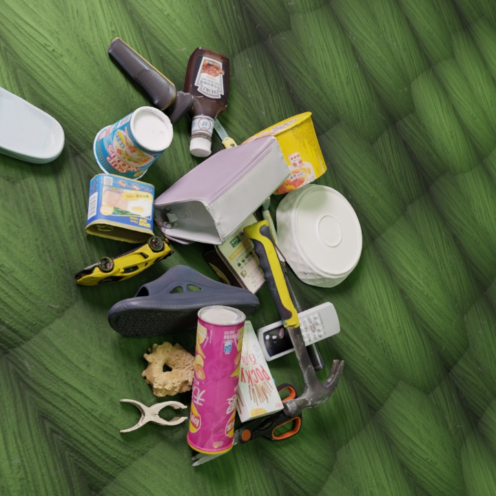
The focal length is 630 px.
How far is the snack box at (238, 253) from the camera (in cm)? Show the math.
Edges: (255, 213), (255, 294)
Actual span across the view ≈ 13.8 cm
Apparent span = 294 - 213 = 81 px
Distance = focal length × actual span / apparent span = 630 × 13.8 / 81 = 107.3 cm
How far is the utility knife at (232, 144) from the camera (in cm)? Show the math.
Edges: (214, 120), (269, 200)
Actual span across the view ≈ 17.6 cm
Apparent span = √((269 - 214)² + (200 - 120)²) = 97 px
Distance = focal length × actual span / apparent span = 630 × 17.6 / 97 = 114.3 cm
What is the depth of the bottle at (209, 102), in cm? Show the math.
Edges: (210, 50), (199, 157)
Actual span across the view ≈ 19.0 cm
Apparent span = √((210 - 199)² + (157 - 50)²) = 108 px
Distance = focal length × actual span / apparent span = 630 × 19.0 / 108 = 110.8 cm
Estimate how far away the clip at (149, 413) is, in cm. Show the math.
Edges: (120, 402), (180, 402)
Actual span across the view ≈ 8.9 cm
Apparent span = 180 - 120 = 60 px
Distance = focal length × actual span / apparent span = 630 × 8.9 / 60 = 93.5 cm
